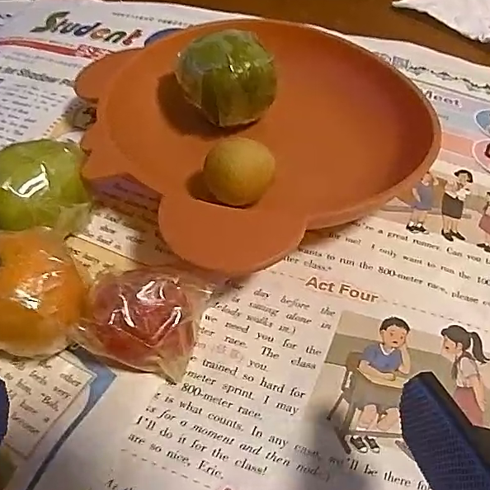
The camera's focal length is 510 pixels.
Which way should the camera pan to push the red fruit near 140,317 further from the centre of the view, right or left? right
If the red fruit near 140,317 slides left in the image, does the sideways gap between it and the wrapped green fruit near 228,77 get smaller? no
